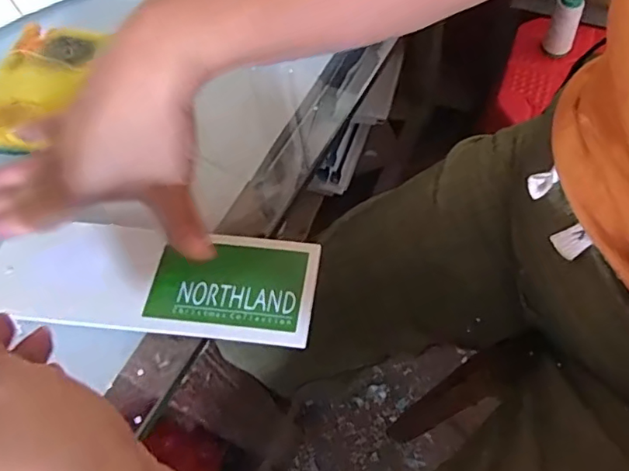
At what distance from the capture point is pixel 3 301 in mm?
344

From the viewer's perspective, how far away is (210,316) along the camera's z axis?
326 millimetres

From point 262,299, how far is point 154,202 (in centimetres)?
8.5

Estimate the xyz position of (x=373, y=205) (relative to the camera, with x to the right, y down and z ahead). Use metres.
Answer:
(0.059, -0.030, 0.518)

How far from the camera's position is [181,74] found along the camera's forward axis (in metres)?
0.262

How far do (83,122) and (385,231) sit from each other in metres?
0.269

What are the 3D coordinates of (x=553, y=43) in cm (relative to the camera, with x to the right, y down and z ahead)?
(40.7, -32.8, 87.1)

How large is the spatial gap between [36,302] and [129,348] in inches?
2.45

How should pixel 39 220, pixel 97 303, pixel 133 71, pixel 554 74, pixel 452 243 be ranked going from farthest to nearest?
pixel 554 74
pixel 452 243
pixel 97 303
pixel 39 220
pixel 133 71

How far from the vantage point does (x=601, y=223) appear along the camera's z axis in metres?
0.284

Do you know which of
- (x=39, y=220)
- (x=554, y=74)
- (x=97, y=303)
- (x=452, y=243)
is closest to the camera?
(x=39, y=220)

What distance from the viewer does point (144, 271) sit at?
348 millimetres

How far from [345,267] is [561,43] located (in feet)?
2.141

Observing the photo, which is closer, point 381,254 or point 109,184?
point 109,184

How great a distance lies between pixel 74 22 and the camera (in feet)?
1.590

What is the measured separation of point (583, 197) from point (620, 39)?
3.73 inches

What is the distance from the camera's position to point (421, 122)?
114.7 cm

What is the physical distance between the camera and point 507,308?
45.5 centimetres

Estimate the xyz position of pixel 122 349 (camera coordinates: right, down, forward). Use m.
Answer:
(-0.113, 0.067, 0.338)

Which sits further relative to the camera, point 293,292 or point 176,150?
point 293,292

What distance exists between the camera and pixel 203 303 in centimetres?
33.0

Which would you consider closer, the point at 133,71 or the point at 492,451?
the point at 133,71
